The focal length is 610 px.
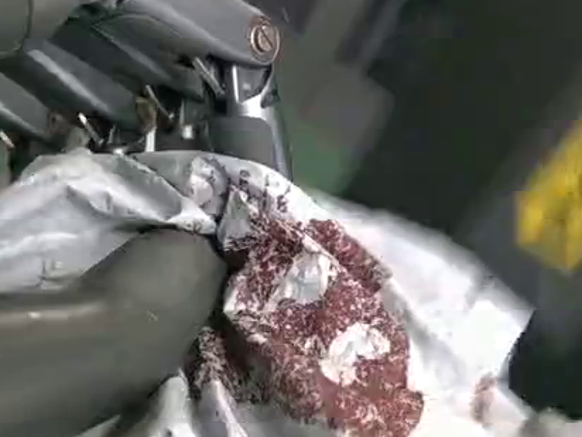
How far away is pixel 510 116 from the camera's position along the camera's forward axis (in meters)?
0.223

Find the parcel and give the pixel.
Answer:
[295,330]

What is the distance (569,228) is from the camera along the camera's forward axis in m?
0.229

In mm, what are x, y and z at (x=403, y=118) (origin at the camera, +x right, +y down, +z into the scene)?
(42, -38, 233)

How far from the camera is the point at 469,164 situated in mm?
232

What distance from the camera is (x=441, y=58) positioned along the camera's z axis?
224mm

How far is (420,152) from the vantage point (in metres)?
0.235

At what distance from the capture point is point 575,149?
0.220 meters

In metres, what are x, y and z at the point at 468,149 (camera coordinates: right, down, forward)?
(0.065, -0.026, 0.231)

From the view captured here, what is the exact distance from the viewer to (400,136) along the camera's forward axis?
0.235m

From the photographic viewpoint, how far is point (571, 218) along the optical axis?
0.747 feet
